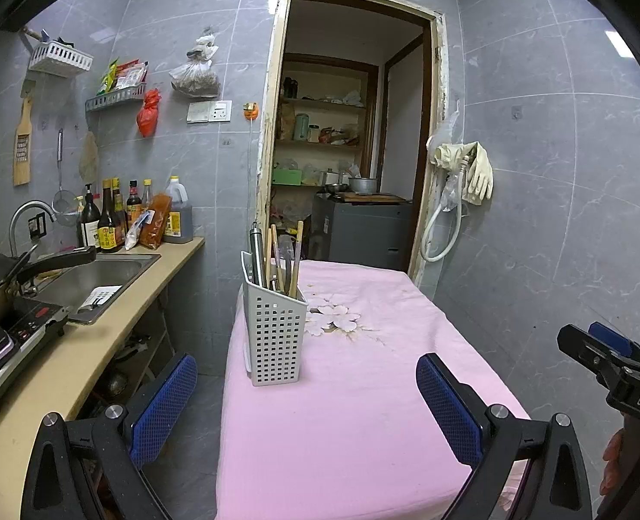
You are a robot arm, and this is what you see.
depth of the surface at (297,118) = 206.0 cm.
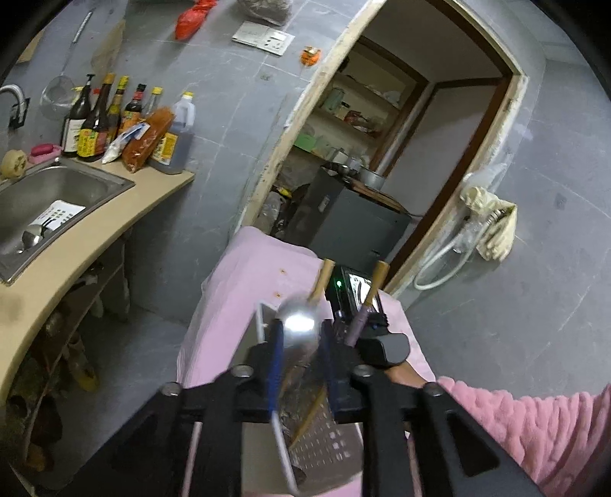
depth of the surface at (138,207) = 39.9 cm.
